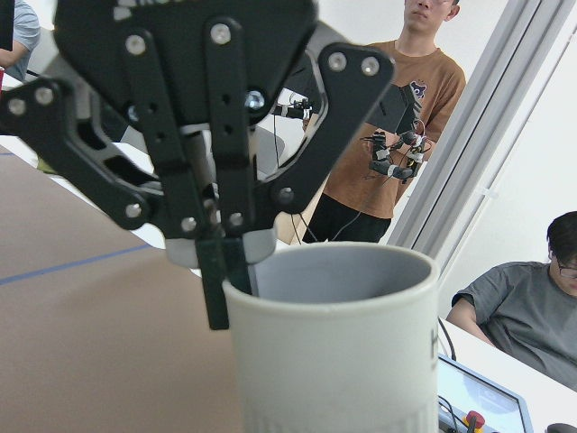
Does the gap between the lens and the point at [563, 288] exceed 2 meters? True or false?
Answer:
False
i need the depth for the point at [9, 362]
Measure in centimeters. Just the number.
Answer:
41.1
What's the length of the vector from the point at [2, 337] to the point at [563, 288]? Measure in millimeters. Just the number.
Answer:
1532
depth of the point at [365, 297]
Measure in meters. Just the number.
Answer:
0.182
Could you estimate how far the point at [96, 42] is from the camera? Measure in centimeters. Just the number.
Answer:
12.5
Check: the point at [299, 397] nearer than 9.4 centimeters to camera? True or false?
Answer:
False
